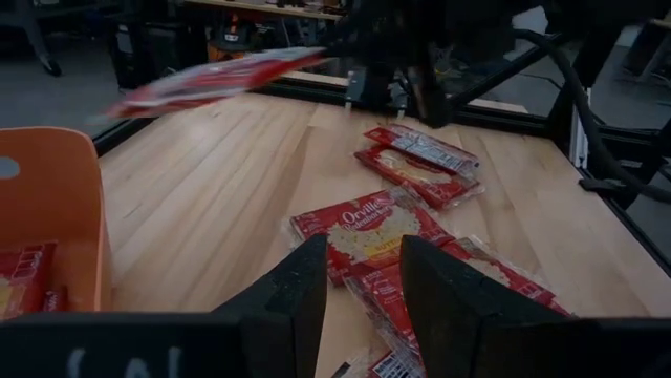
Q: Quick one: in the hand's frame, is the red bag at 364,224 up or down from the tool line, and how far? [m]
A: 0.112 m down.
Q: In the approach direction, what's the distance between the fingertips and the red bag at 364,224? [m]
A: 0.258 m.
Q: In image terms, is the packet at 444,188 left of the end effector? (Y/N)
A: N.
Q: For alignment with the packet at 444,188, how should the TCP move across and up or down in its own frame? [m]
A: 0.131 m right, 0.096 m down.
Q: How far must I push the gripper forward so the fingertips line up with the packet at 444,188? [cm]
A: 33.5 cm.
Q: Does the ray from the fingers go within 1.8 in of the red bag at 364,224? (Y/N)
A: N.
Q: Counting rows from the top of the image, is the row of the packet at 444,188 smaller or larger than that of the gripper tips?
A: Smaller.
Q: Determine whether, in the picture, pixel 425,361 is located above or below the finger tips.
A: Below.
